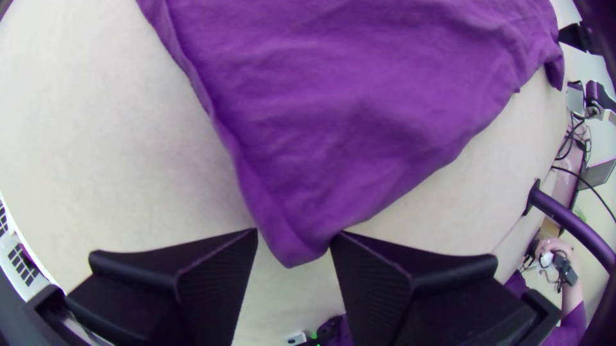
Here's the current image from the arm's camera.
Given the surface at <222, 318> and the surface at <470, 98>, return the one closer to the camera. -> surface at <222, 318>
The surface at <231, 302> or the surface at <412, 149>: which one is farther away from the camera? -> surface at <412, 149>
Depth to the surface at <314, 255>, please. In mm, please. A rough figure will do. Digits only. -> 105
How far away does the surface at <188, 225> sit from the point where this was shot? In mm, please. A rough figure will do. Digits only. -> 114
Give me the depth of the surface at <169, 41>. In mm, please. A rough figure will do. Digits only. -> 73
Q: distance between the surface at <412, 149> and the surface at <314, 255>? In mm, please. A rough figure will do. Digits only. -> 71
